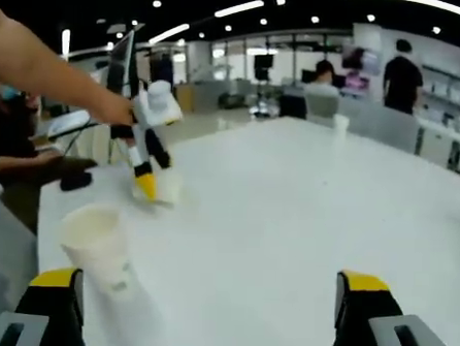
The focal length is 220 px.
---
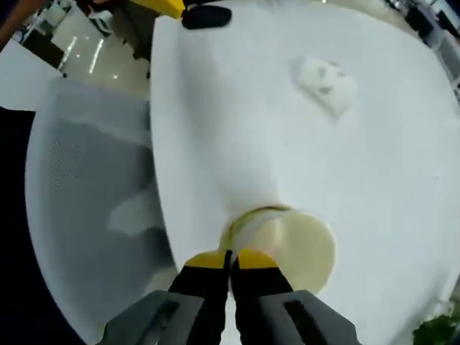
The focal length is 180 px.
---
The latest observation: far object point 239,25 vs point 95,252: point 239,25
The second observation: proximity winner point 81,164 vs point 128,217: point 81,164
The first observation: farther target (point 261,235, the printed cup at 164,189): printed cup at 164,189
